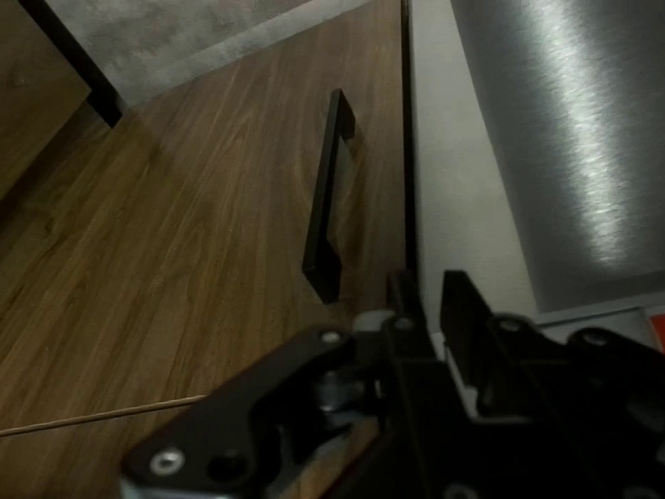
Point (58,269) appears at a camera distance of 52.6 centimetres.
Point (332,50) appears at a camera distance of 62.3 centimetres.
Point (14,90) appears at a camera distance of 68.2 centimetres.
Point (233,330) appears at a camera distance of 34.4 centimetres.
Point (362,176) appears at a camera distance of 40.7 centimetres.
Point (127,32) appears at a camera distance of 84.6 centimetres.
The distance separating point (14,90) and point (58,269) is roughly 31.5 centimetres.
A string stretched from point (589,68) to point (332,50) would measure 35.0 centimetres.
